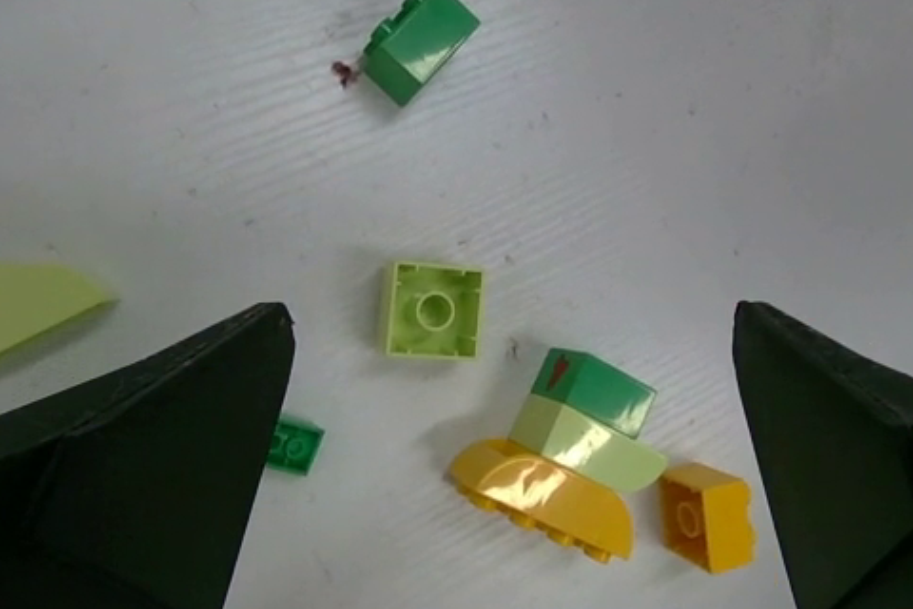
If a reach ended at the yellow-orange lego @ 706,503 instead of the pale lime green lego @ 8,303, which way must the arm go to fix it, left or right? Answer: left
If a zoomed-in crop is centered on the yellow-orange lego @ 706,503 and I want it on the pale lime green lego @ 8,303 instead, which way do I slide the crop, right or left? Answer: left
